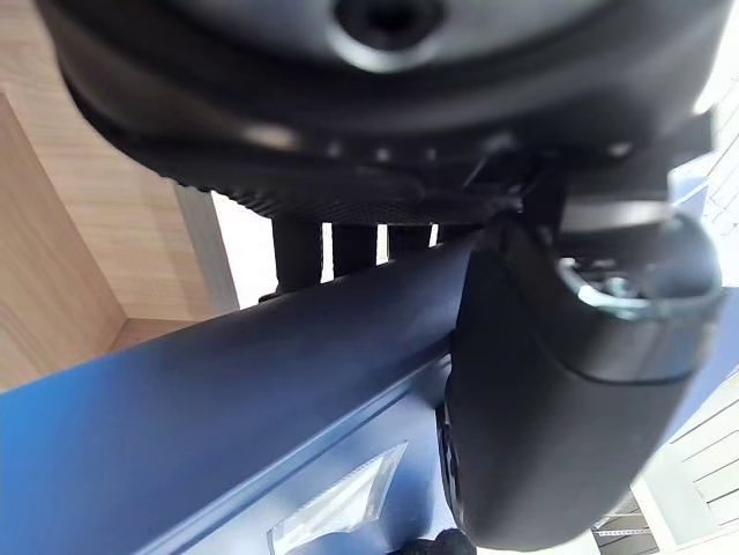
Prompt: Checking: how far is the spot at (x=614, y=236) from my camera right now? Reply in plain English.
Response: 1.8 inches, roughly.

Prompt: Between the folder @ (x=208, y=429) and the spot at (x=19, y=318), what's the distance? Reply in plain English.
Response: About 25.6 inches apart.

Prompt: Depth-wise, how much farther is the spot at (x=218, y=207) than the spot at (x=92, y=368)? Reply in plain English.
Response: Looks like 3.0 inches.

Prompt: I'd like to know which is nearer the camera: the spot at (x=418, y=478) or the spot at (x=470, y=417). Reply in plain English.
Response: Closer: the spot at (x=470, y=417)

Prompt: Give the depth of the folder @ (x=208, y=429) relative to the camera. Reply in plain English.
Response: The depth is 2.4 inches.

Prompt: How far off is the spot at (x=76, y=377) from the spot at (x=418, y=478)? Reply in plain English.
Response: 3.5 inches or so.

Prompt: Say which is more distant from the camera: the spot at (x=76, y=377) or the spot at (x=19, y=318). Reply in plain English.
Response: I think the spot at (x=19, y=318).

